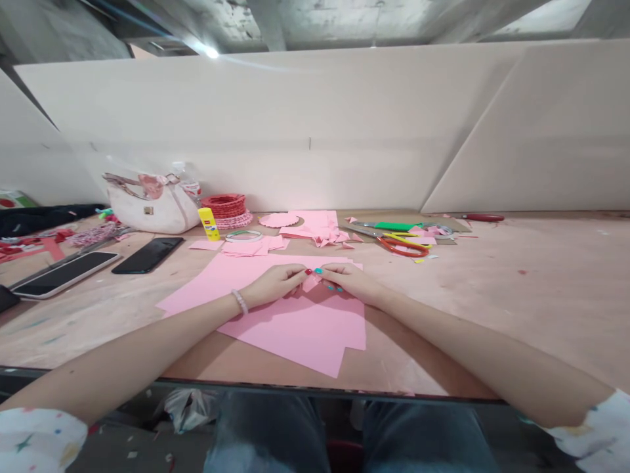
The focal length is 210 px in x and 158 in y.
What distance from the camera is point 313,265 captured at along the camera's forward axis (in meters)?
0.43

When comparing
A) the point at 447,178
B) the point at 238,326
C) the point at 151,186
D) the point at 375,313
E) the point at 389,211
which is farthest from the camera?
the point at 389,211

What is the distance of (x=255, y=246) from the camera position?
1.621 feet

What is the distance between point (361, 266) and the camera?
43.9 centimetres

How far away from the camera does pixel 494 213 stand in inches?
30.30

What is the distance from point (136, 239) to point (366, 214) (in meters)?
0.69

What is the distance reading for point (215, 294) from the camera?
0.35m

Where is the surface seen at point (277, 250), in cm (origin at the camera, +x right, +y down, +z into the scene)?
(-9.0, 4.5, 48.4)

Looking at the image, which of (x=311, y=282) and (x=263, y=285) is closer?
(x=263, y=285)

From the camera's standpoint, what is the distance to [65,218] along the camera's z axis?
60.9cm

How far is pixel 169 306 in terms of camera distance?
32.3 centimetres

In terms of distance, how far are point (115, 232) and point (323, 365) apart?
26.49 inches

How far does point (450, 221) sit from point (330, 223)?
38.0 cm

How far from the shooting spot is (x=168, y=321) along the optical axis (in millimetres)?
241

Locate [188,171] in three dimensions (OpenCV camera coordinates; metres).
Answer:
(-0.373, -0.254, 0.570)

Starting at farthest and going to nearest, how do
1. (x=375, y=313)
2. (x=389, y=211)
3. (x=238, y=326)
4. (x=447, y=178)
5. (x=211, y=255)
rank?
1. (x=389, y=211)
2. (x=447, y=178)
3. (x=211, y=255)
4. (x=375, y=313)
5. (x=238, y=326)

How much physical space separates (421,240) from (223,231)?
1.727ft

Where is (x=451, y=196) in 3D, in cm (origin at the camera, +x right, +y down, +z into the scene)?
(42.8, -17.0, 69.4)

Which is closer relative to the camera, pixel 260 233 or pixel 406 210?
pixel 260 233

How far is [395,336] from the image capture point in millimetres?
297

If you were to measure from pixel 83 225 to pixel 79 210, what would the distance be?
0.372ft

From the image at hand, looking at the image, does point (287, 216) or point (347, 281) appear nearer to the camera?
point (347, 281)

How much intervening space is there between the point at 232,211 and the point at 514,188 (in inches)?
33.62
